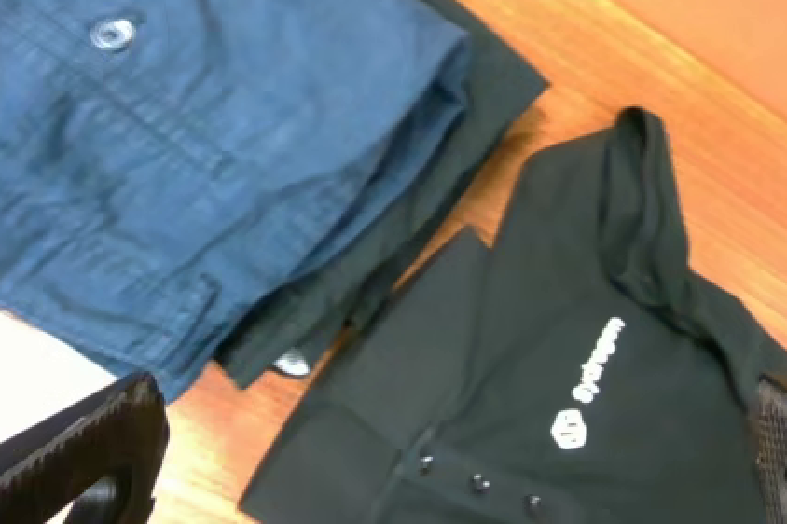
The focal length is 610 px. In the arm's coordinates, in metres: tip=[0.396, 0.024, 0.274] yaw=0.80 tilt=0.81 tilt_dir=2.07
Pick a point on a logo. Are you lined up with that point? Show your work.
Logo: at (569, 431)
Where the gripper would land if lowered vertically: (315, 387)
Offset right in the picture: about 0.164 m
Offset up in the picture: about -0.026 m
Picture right, in the arm's axes = (cos(yaw), sin(yaw)) = (cos(0.80), sin(0.80)) = (0.697, 0.717)
Picture up, in the arm's axes = (-sin(yaw), cos(yaw)) = (-0.717, 0.697)
Move = offset right * picture right + offset up * picture up = 0.164 * (0.697, 0.717) + (-0.026) * (-0.717, 0.697) = (0.133, 0.099) m
Target = tip + move = (0.396, 0.024) + (0.133, 0.099) = (0.529, 0.123) m
Length of the move = sqrt(0.133^2 + 0.099^2) = 0.166 m
Lined up (within 0.02 m)? 0.166 >= 0.02, so no
